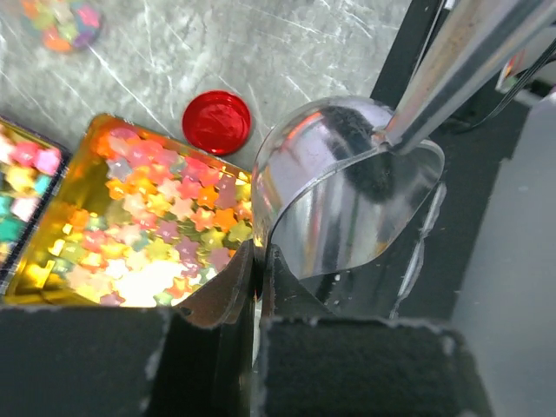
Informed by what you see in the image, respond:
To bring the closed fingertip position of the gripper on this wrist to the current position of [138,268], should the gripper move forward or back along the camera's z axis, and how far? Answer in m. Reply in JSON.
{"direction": "forward", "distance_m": 0.154}

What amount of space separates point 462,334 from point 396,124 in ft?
1.028

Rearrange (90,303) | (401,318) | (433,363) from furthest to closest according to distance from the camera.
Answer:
(401,318), (90,303), (433,363)

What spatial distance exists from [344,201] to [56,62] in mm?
344

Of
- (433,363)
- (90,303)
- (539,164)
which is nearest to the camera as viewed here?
(433,363)

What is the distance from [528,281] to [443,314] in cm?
9.5

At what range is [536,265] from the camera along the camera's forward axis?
1.095ft

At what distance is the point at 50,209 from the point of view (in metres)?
0.268

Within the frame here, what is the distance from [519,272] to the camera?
0.332m

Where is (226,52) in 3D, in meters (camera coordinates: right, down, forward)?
(-0.052, -0.162, 0.347)

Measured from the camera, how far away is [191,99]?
1.107 ft

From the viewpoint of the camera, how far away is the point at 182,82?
33.9 centimetres

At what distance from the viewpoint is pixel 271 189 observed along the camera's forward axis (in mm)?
102

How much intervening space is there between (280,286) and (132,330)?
0.065 m

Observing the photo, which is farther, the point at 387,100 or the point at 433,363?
the point at 387,100

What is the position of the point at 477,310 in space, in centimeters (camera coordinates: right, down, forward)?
(19.3, 9.6, 32.3)

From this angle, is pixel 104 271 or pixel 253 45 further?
pixel 253 45

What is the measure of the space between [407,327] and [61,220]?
32.1 cm

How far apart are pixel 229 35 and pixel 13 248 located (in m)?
0.277

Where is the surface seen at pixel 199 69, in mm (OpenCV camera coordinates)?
(-78, -143, 343)

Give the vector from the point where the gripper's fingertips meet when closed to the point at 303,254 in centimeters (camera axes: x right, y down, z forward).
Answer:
(1.8, 0.2, 0.4)

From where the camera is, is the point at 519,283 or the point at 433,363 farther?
the point at 519,283

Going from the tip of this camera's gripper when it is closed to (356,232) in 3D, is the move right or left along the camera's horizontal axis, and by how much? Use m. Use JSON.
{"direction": "right", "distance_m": 0.041}

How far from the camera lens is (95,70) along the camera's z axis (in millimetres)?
335

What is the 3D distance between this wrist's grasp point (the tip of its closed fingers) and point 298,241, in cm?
1.6

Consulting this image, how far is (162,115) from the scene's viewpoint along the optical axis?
0.333 metres

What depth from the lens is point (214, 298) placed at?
0.280 ft
